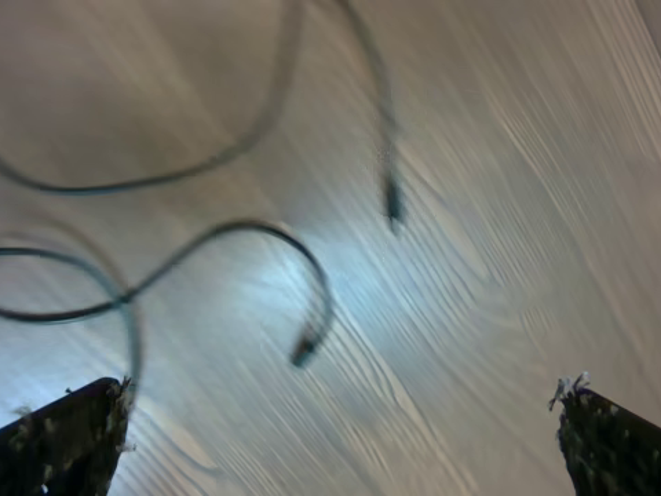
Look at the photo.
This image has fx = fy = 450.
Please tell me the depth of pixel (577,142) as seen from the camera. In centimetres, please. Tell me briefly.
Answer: It's about 40.5cm away.
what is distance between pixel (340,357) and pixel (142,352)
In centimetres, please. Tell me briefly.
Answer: Around 15.8cm.
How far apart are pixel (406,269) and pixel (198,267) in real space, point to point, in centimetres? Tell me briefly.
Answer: 17.1cm
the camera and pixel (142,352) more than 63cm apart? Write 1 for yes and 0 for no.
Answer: 0
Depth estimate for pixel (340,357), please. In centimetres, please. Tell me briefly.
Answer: It's roughly 38.3cm from the lens.
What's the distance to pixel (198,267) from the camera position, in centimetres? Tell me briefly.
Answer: Close to 35.3cm.
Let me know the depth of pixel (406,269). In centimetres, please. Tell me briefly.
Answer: Roughly 38.5cm from the viewpoint.
